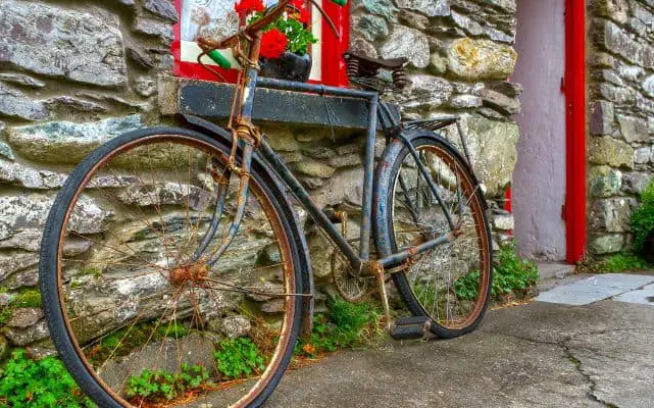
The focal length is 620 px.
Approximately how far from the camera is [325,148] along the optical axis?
2.82 m

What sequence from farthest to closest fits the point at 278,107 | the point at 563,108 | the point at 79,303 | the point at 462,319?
the point at 563,108 → the point at 462,319 → the point at 278,107 → the point at 79,303

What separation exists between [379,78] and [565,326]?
5.12ft

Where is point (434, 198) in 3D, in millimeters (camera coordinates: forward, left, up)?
(3255, -554, 29)

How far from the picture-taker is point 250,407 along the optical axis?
191 centimetres

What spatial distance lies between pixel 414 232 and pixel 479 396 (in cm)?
88

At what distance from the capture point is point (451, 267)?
338 centimetres

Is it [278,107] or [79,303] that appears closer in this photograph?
[79,303]

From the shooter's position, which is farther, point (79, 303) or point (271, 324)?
point (271, 324)

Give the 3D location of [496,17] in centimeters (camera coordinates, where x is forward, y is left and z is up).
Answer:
(371, -99, 110)

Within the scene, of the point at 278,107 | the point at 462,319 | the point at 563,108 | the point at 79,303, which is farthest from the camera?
the point at 563,108

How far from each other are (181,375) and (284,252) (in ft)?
1.88

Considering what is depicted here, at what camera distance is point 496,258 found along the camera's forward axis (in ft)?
12.3

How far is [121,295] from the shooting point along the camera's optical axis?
2.09 metres

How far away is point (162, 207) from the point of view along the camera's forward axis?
2267 mm

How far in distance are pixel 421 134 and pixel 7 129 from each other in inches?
68.6

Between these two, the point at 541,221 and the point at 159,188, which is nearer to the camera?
the point at 159,188

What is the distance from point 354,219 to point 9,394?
165 cm

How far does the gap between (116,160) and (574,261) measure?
399cm

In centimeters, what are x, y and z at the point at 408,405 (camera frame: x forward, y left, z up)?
(206, -27, -66)

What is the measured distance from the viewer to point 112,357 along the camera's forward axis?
6.73 ft

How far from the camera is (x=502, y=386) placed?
89.1 inches

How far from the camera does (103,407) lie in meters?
1.57
